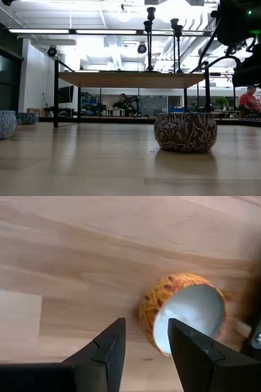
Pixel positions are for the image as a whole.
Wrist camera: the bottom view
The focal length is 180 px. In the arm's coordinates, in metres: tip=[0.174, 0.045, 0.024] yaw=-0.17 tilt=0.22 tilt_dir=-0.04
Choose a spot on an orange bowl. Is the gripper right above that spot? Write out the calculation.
Orange bowl: pixel (184, 313)
Where the gripper would land: (134, 298)
Error right in the picture ≈ 0.034 m
Error up in the picture ≈ -0.005 m
Picture right, in the arm's axes = (cos(yaw), sin(yaw)) = (cos(-0.17), sin(-0.17)) = (0.986, -0.169)
Picture up, in the arm's axes = (-sin(yaw), cos(yaw)) = (0.169, 0.986)
Move = error right × picture right + error up × picture up = 0.034 × (0.986, -0.169) + (-0.005) × (0.169, 0.986) = (0.033, -0.011) m
Target = tip + move = (0.174, 0.045) + (0.033, -0.011) = (0.207, 0.034) m
Distance to move = √(0.033² + (-0.011)²) = 0.035 m
Lined up (within 0.02 m)? 0.035 ≥ 0.02, so no
